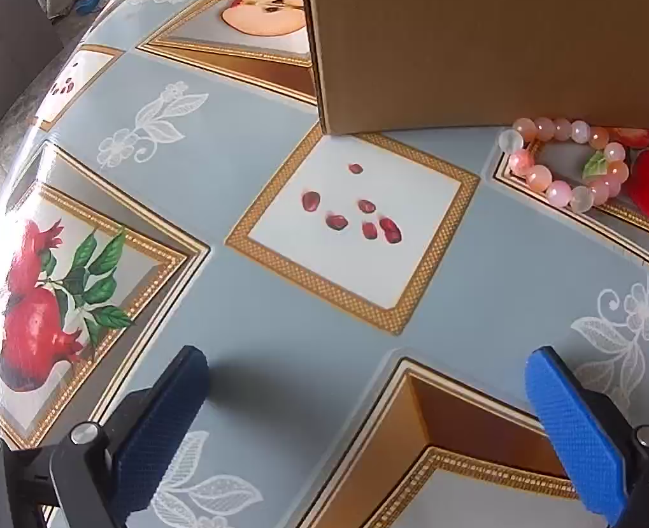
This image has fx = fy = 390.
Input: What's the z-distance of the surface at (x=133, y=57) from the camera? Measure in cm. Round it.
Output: 18
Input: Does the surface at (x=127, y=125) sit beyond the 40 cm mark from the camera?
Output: Nope
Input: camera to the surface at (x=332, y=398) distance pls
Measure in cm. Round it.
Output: 11
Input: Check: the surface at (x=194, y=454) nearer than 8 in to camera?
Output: Yep
